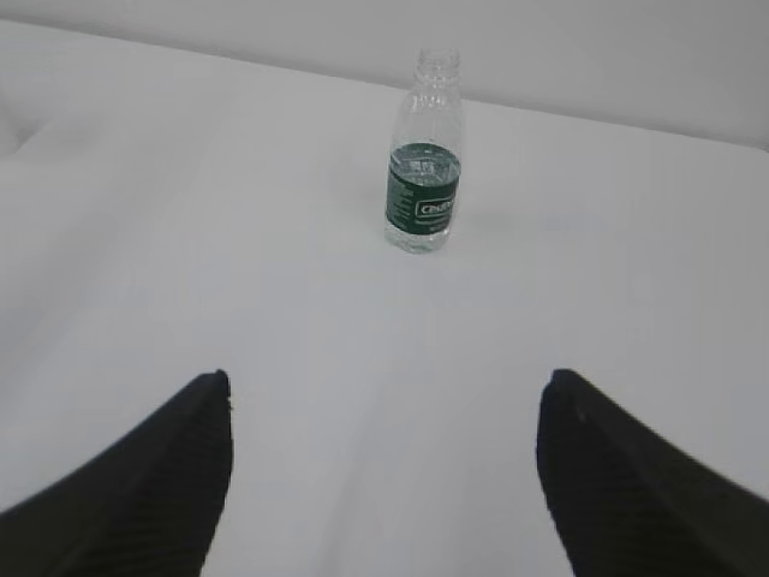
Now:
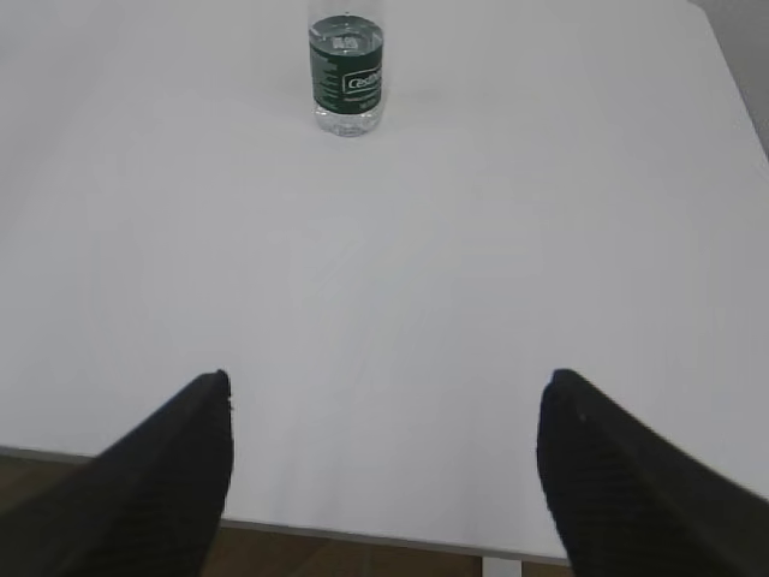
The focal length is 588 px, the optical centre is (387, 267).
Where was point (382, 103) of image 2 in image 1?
[449, 228]
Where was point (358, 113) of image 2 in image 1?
[426, 234]
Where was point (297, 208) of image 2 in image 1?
[355, 324]
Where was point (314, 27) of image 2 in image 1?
[395, 153]
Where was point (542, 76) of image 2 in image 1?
[613, 215]
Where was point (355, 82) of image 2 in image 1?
[427, 208]
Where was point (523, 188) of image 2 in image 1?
[584, 333]
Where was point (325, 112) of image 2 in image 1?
[395, 229]
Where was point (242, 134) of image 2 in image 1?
[312, 239]
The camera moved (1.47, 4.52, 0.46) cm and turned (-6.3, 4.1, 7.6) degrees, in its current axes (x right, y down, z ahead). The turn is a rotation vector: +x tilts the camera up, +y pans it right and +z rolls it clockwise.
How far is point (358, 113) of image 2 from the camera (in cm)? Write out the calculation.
Same point in image 1: (426, 234)
Lens distortion: small
With the camera's turn undone = (426, 234) rotated by (6.3, -4.1, -7.6) degrees = (375, 167)
Disparity in y = 167 - 113 = 54 px
Pixels from centre = 167 - 267 = -100 px
Depth = (focal length · move down - pixels from centre · move ahead) / disparity = (588 · 4.52 - (-100) · 0.46) / 54 = (2657.76 - (-46)) / 54 = 2703.76 / 54 = 50.1 cm
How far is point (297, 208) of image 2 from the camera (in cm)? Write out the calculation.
Same point in image 1: (355, 324)
Lens distortion: small
With the camera's turn undone = (355, 324) rotated by (6.3, -4.1, -7.6) degrees = (316, 266)
Disparity in y = 266 - 208 = 58 px
Pixels from centre = 266 - 267 = -1 px
Depth = (focal length · move down - pixels from centre · move ahead) / disparity = (588 · 4.52 - (-1) · 0.46) / 58 = (2657.76 - (-0.46)) / 58 = 2658.22 / 58 = 45.8 cm
